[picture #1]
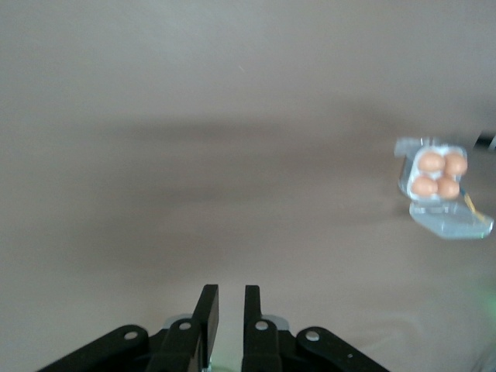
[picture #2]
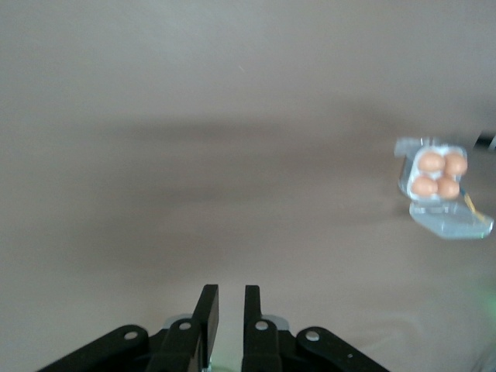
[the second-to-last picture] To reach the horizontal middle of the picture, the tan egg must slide left.
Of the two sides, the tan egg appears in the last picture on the right.
